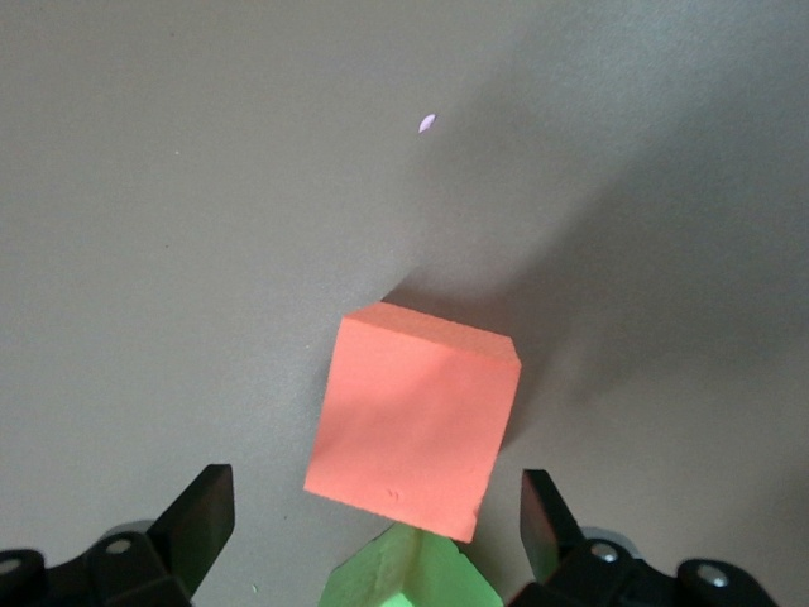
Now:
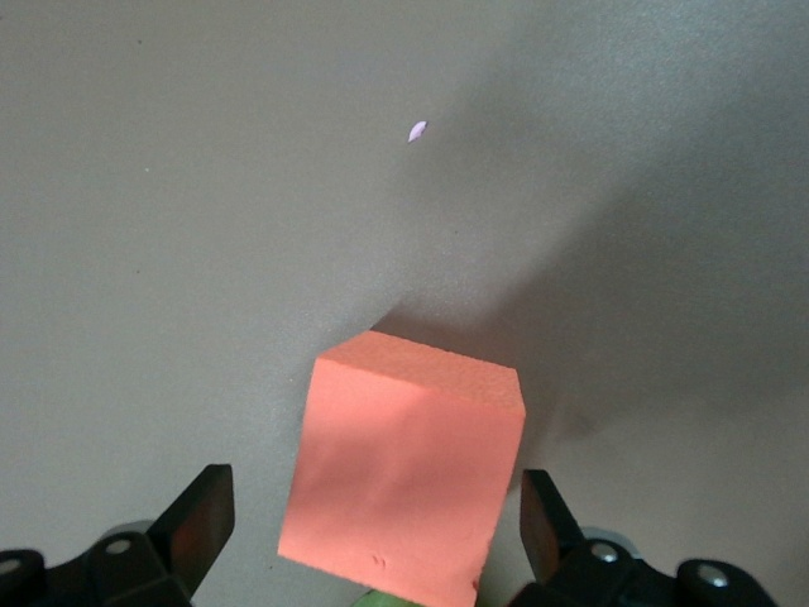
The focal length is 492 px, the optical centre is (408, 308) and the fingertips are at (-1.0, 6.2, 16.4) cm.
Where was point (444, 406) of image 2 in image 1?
[452, 359]
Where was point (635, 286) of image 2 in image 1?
[617, 265]
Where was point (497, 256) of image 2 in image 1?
[496, 236]
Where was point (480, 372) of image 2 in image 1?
[481, 337]
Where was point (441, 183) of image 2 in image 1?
[447, 171]
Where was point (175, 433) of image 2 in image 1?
[198, 395]
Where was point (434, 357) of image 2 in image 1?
[439, 324]
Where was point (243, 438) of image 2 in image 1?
[262, 399]
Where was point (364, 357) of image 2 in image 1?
[381, 319]
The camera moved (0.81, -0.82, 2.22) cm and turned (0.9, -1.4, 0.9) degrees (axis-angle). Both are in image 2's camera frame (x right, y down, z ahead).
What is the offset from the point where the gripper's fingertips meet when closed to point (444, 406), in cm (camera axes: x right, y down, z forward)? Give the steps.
Match in image 1: (452, 359)
Lens distortion: small
With the camera's turn undone = (452, 359) rotated by (-0.9, 1.4, -0.9) degrees = (465, 366)
Parallax in y = 366 - 406 = -40 px
Pixels from centre = 366 - 308 = 58 px
Depth = (focal length * move down - pixels from centre * move ahead) / parallax = (492 * (-0.82) - 58 * 2.22) / (-40) = (-403.44 - 128.76) / (-40) = -532.2 / (-40) = 13.3 cm
Right of the camera = (x - centre x) * depth / focal length = (444 - 408) * 13.3 / 492 = 1.0 cm
Down from the camera = (y - centre y) * depth / focal length = (406 - 308) * 13.3 / 492 = 2.6 cm
From the fingertips = (right, down, depth) - fingertips = (1.0, 2.6, 13.3) - (-1.0, 6.2, 16.4) = (2.0, -3.6, -3.1) cm
Would the fingertips close on that exact spot? no
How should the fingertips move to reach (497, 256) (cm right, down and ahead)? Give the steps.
Match in image 1: (496, 236)
Lens distortion: small
With the camera's turn undone = (496, 236) rotated by (-0.9, 1.4, -0.9) degrees = (507, 242)
Parallax in y = 242 - 256 = -14 px
Pixels from centre = 242 - 308 = -66 px
Depth = (focal length * move down - pixels from centre * move ahead) / parallax = (492 * (-0.82) - (-66) * 2.22) / (-14) = (-403.44 - (-146.52)) / (-14) = -256.92 / (-14) = 18.4 cm
Right of the camera = (x - centre x) * depth / focal length = (497 - 408) * 18.4 / 492 = 3.3 cm
Down from the camera = (y - centre y) * depth / focal length = (256 - 308) * 18.4 / 492 = -1.9 cm
From the fingertips = (right, down, depth) - fingertips = (3.3, -1.9, 18.4) - (-1.0, 6.2, 16.4) = (4.3, -8.1, 2.0) cm
Would the fingertips close on that exact spot? no
